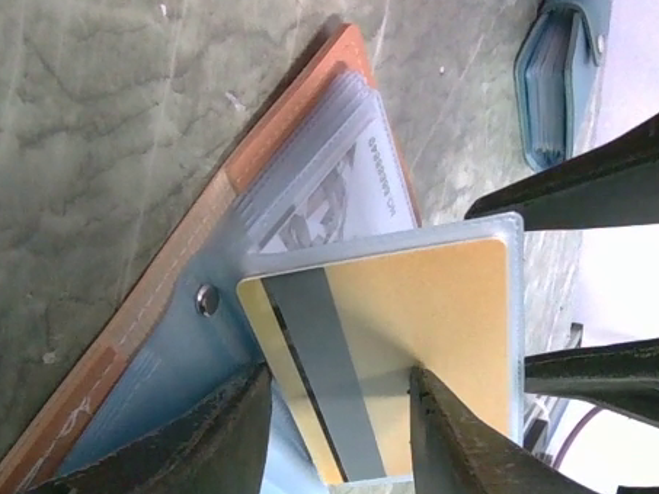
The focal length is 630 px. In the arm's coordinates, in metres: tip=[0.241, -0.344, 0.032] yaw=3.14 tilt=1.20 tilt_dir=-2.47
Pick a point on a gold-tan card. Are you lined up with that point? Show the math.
Gold-tan card: at (365, 318)
Spot straight below the gripper: (336, 378)
Error right in the picture ≈ -0.006 m (as if seen from straight overhead; perspective puts the point's pixel right of the landing spot)
Error up in the picture ≈ 0.018 m
Picture right, in the arm's axes = (cos(yaw), sin(yaw)) = (cos(3.14), sin(3.14)) = (-1.000, 0.002)
Picture up, in the arm's axes = (-sin(yaw), cos(yaw)) = (-0.002, -1.000)
Move = error right · picture right + error up · picture up = -0.006 · (-1.000, 0.002) + 0.018 · (-0.002, -1.000) = (0.006, -0.018) m
Target = tip + move = (0.241, -0.344) + (0.006, -0.018) = (0.247, -0.362) m
Distance to move = √(0.006² + (-0.018)²) = 0.019 m
Lined up (within 0.02 m)? 0.019 < 0.02, so yes
